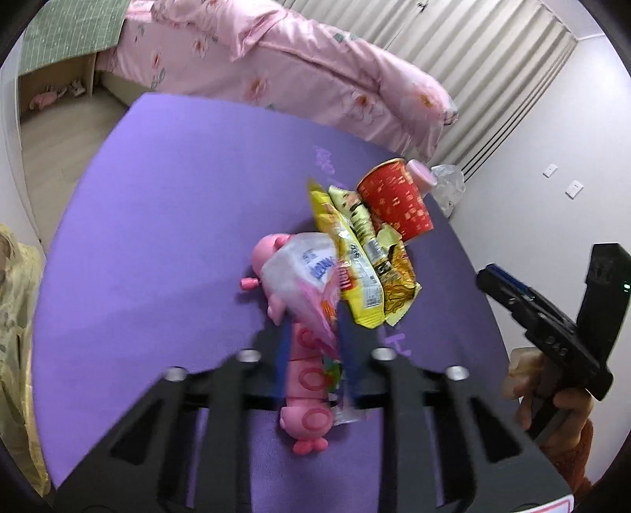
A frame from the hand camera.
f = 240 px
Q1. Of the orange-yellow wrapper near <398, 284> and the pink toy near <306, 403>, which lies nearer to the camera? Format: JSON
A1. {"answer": "pink toy"}

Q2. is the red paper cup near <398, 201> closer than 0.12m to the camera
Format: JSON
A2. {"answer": false}

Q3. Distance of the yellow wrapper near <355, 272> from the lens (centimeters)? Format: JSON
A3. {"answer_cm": 15.6}

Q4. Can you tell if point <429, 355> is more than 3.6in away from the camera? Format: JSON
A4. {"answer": true}

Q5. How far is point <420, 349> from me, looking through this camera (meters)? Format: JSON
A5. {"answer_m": 0.201}

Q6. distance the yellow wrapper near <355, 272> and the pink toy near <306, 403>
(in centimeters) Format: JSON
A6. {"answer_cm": 8.6}

